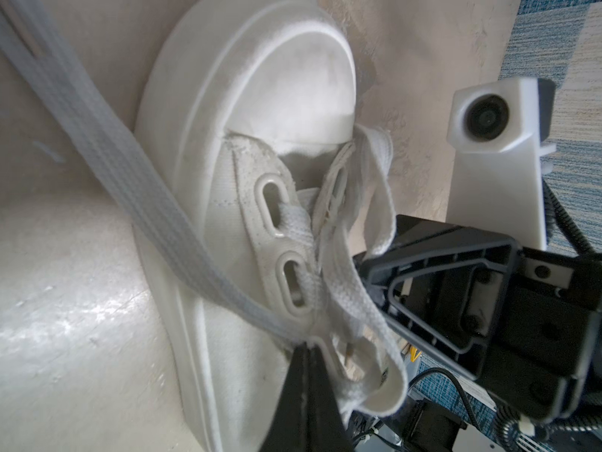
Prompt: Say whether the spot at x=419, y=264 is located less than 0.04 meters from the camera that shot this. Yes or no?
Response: no

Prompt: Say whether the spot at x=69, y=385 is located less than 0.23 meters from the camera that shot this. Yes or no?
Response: yes

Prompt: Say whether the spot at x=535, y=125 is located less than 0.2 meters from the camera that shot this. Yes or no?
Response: yes

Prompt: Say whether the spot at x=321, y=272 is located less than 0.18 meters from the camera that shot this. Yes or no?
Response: yes

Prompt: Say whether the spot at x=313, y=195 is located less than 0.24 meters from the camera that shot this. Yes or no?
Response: yes

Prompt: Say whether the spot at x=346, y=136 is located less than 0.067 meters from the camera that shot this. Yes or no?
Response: no

